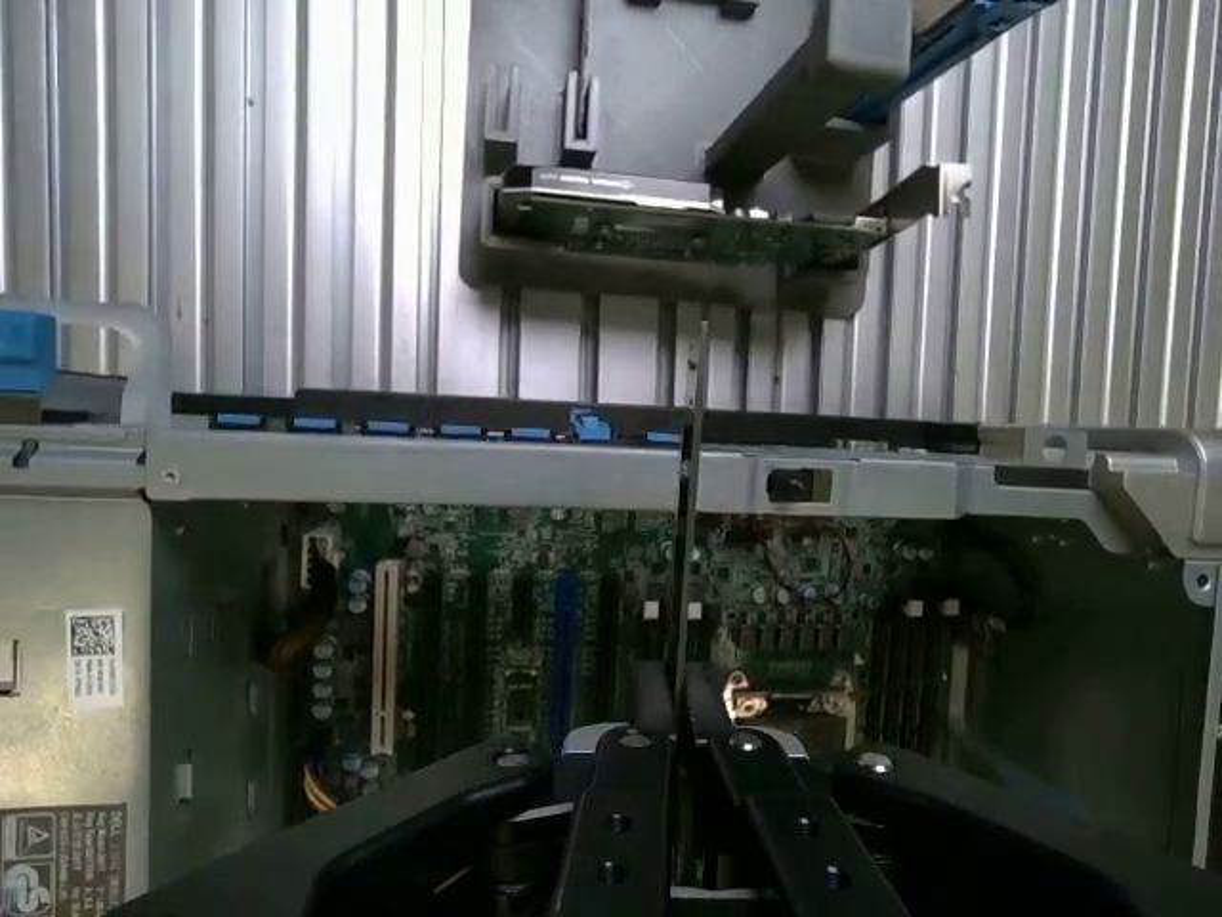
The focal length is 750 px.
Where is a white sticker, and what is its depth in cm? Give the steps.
Pixel: (88, 635)
Edges: (94, 610), (94, 707)
Apparent span = 707 - 610 = 97 px
Physical span ≈ 2.6 cm
Depth = focal length × physical span / apparent span = 750 × 2.6 / 97 = 20.1 cm
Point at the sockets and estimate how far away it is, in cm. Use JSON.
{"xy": [566, 640], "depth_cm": 36.1}
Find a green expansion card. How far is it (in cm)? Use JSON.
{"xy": [686, 220], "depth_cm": 30.3}
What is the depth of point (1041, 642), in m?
0.341
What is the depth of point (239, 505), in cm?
26.5
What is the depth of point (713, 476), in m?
0.214
